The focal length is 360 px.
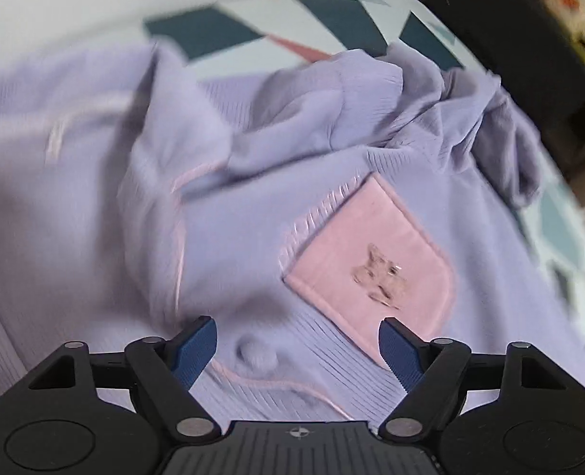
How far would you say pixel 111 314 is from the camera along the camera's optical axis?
0.524ft

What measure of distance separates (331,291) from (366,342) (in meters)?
0.04

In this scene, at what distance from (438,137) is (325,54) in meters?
0.13

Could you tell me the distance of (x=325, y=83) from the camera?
233mm

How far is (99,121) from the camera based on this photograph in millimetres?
193

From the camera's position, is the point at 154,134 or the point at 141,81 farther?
the point at 141,81

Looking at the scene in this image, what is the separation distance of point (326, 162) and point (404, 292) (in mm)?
98

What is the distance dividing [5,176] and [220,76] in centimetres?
16.8

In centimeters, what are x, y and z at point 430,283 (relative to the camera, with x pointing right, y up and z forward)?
(9.6, -3.2, 23.4)

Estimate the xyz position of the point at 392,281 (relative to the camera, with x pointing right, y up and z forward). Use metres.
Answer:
(0.063, -0.028, 0.219)

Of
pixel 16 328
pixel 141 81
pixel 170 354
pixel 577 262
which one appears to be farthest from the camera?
pixel 577 262

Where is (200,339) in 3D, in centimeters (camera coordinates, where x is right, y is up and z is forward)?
(-3.1, -3.5, 11.6)

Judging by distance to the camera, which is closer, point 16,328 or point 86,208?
point 16,328

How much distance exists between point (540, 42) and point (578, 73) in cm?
6.8

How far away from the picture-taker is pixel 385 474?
0.156 ft

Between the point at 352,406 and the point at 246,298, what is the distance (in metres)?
0.09

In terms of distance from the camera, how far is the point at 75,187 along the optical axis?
0.591 feet

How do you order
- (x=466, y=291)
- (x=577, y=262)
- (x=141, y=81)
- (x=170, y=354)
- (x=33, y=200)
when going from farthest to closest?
(x=577, y=262) → (x=466, y=291) → (x=141, y=81) → (x=33, y=200) → (x=170, y=354)

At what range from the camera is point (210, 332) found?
0.412 ft

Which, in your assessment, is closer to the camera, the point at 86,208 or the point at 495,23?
the point at 86,208

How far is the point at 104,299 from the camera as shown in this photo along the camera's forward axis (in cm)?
16.1

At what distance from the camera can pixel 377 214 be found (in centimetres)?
23.2

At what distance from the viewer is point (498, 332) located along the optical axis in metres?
0.25
